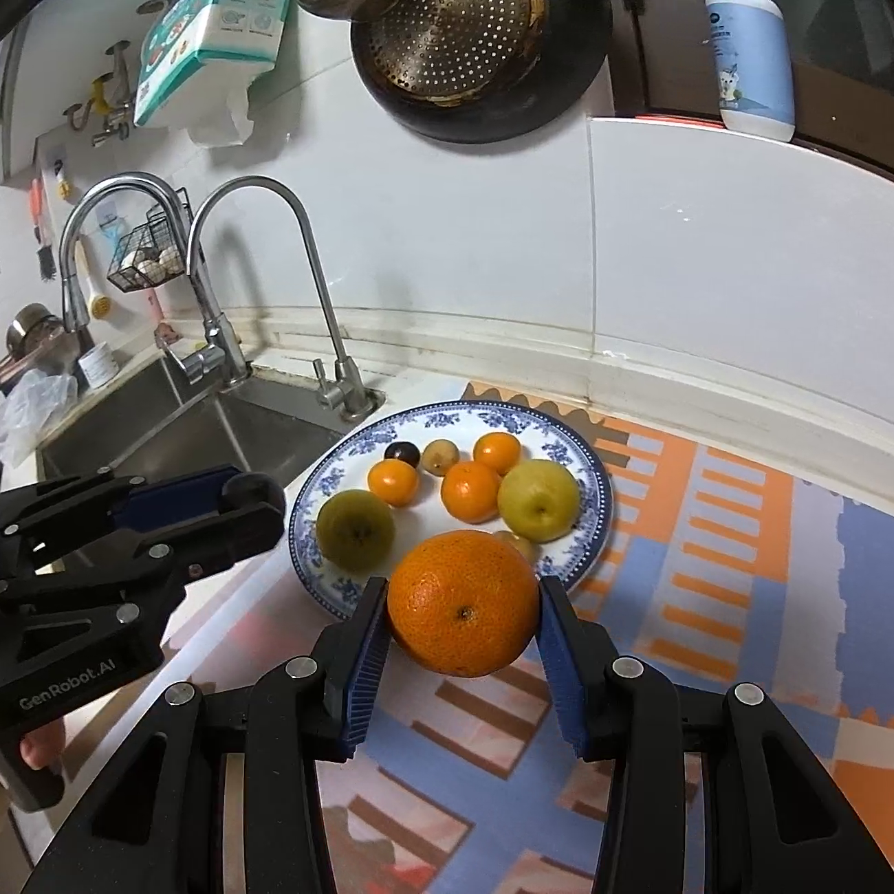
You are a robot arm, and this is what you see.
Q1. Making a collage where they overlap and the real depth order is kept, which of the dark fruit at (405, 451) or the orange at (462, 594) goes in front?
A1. the orange

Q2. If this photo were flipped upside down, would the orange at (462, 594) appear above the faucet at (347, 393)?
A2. yes

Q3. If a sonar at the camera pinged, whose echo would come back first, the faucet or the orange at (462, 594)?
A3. the orange

